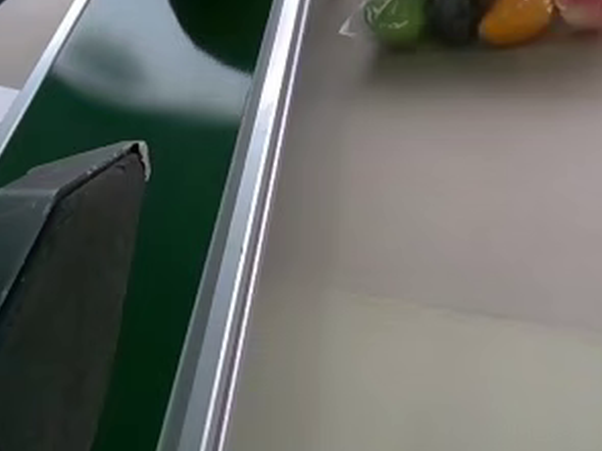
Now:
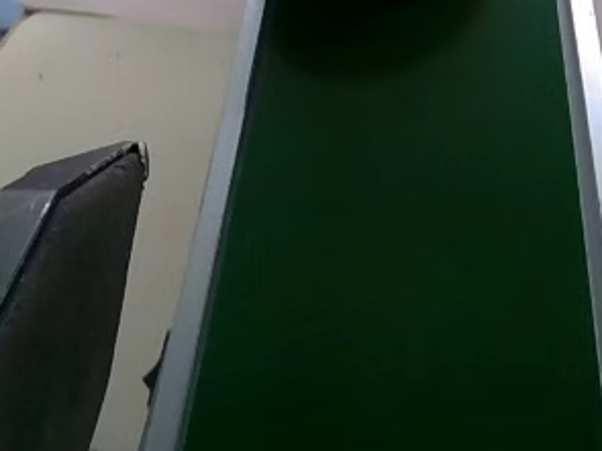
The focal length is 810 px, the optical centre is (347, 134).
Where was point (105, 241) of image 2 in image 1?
on the gripper
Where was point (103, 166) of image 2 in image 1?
on the gripper
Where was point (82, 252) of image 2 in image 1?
on the gripper
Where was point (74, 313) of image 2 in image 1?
on the gripper
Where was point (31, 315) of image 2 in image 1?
on the gripper
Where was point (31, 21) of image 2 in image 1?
out of view
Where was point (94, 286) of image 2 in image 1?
on the gripper
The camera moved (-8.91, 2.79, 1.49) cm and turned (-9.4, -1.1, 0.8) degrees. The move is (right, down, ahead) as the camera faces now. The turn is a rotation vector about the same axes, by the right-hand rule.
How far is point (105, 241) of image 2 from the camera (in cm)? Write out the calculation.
Same point in image 1: it moves with the camera, so can't triangulate
Depth by eye ≈ 8.8 cm
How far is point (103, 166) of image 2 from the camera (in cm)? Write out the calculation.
Same point in image 1: it moves with the camera, so can't triangulate
Depth by eye ≈ 8.9 cm
